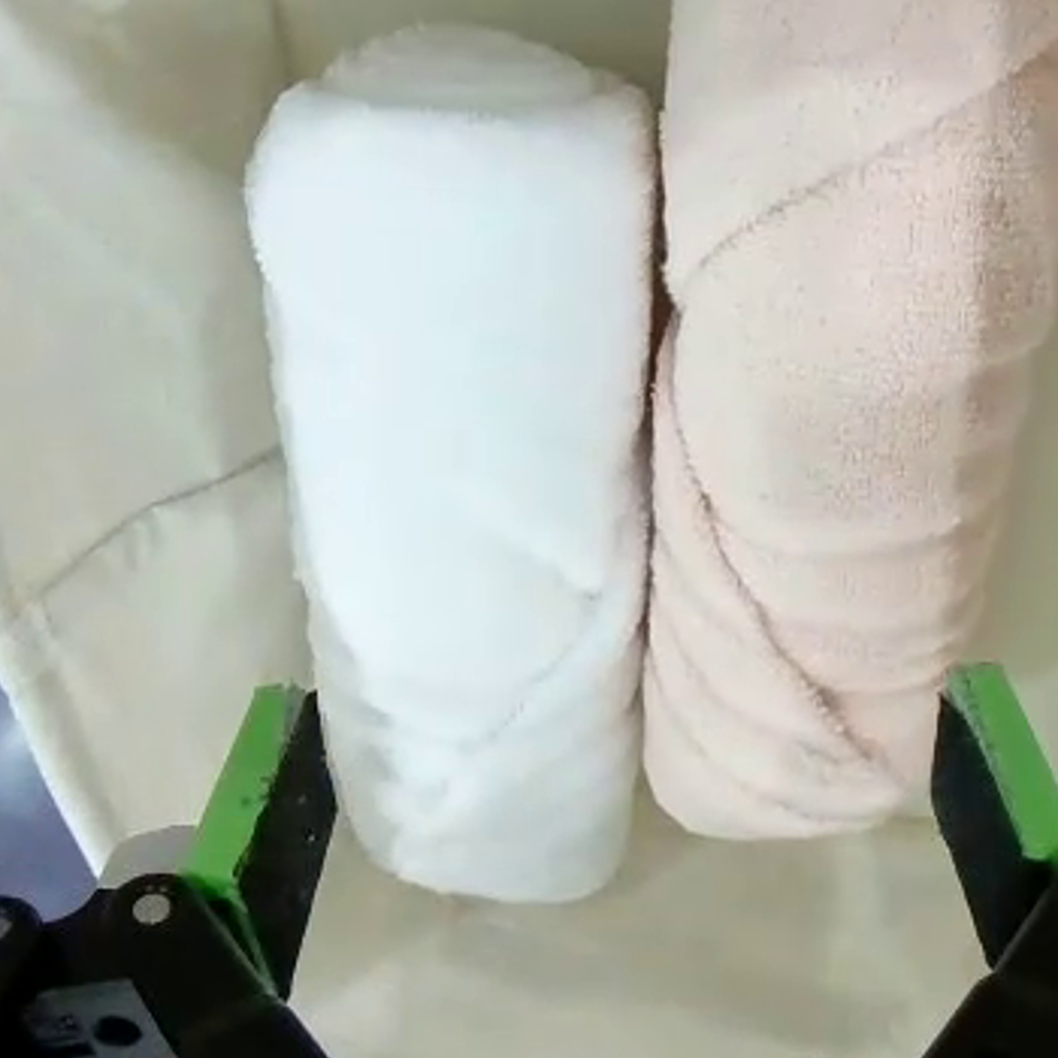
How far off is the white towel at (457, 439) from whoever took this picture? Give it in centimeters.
~19.7cm
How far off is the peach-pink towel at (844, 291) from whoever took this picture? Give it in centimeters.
~17.8cm
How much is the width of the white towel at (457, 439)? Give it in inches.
~2.7in
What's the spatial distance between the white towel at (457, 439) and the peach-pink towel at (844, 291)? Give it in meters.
~0.073m
